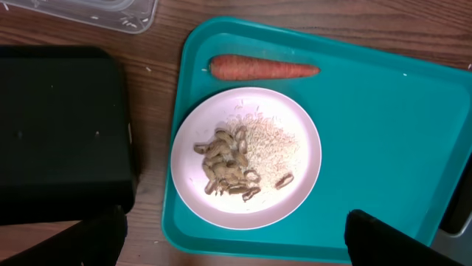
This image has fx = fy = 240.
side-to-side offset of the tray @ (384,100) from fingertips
right by 0.20m
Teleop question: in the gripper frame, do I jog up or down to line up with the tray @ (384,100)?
down
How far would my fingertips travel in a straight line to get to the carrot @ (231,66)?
0.20m
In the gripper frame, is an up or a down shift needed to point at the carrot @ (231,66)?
up
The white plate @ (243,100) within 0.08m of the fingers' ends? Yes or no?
no
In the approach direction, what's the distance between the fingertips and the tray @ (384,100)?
0.23m
